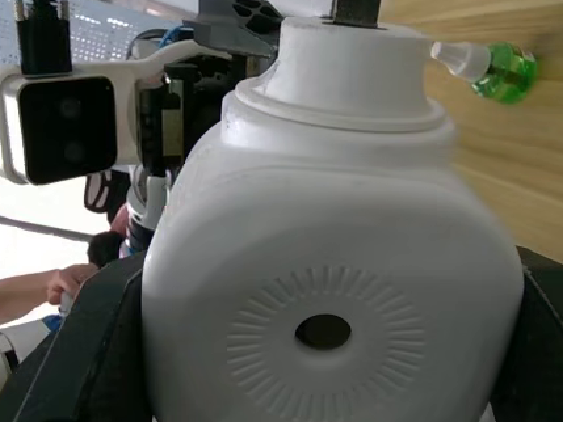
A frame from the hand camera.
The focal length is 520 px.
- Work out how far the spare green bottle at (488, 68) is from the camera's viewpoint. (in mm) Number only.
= 395
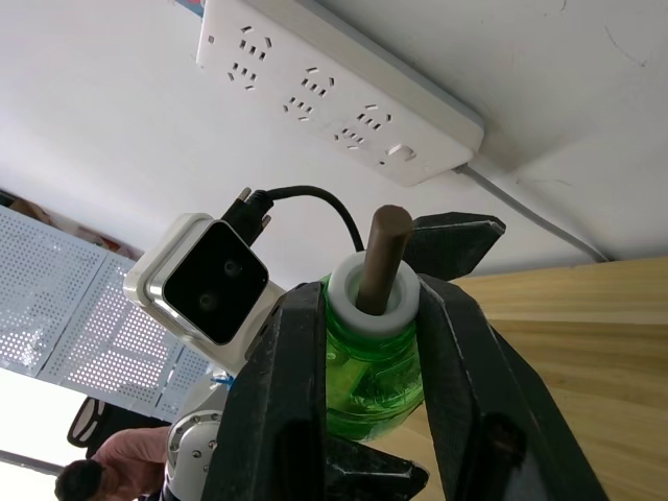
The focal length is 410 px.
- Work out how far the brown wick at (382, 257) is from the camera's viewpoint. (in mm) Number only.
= 78
